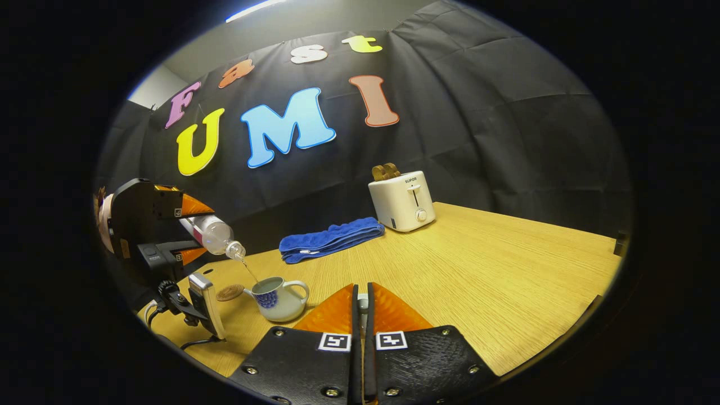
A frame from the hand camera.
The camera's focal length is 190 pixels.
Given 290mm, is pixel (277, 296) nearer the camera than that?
yes

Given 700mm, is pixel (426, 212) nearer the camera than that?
yes

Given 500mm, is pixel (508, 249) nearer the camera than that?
yes

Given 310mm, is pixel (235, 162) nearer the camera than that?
no

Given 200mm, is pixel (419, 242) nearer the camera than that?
no

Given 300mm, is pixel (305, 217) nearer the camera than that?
no

